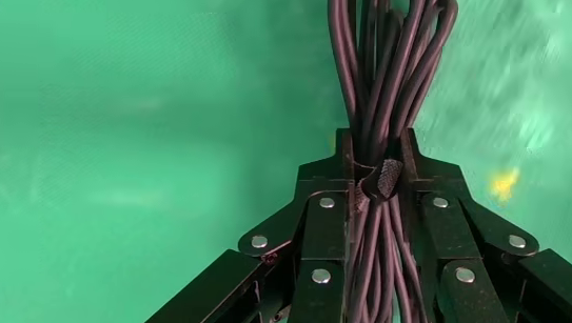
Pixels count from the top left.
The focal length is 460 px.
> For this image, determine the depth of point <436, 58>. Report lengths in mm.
roughly 144 mm
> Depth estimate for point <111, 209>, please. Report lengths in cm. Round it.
roughly 21 cm
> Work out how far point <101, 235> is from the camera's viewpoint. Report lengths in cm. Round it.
roughly 22 cm
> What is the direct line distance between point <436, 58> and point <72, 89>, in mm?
roughly 146 mm
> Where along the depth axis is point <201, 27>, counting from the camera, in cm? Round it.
roughly 18 cm
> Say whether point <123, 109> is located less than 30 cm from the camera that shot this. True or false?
true
